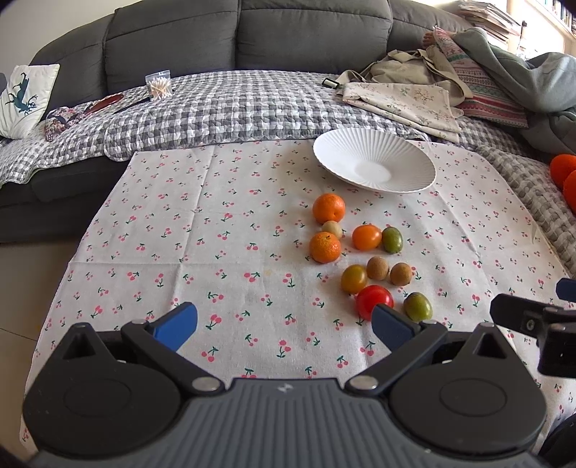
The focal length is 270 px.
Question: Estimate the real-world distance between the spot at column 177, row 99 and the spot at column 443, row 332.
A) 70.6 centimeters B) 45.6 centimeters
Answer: A

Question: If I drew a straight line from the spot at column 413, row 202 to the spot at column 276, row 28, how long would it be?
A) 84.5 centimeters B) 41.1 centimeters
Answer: A

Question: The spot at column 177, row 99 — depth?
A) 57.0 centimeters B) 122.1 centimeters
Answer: A

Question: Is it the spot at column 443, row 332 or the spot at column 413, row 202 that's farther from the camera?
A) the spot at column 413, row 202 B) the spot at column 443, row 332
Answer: A

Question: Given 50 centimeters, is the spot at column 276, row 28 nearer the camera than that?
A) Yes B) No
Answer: B

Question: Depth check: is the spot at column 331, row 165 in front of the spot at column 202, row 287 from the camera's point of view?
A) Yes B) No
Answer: B

